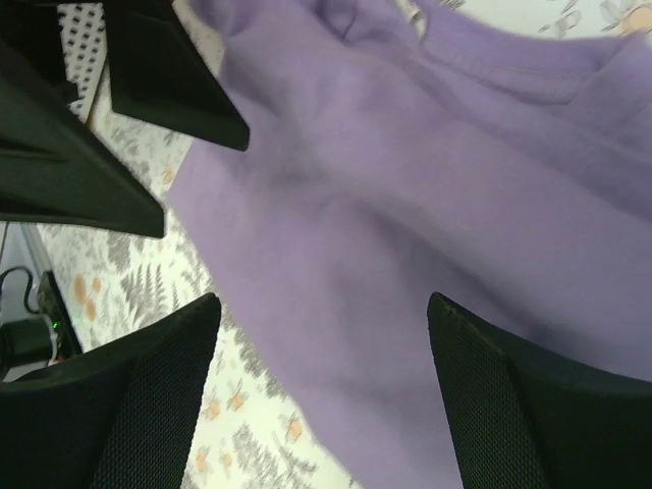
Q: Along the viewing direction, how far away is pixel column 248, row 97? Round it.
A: approx. 26 cm
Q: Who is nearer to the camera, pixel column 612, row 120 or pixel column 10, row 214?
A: pixel column 10, row 214
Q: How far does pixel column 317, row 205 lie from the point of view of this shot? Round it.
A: approx. 24 cm
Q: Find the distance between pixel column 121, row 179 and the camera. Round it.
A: approx. 12 cm
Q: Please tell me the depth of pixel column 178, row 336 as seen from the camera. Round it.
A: approx. 11 cm
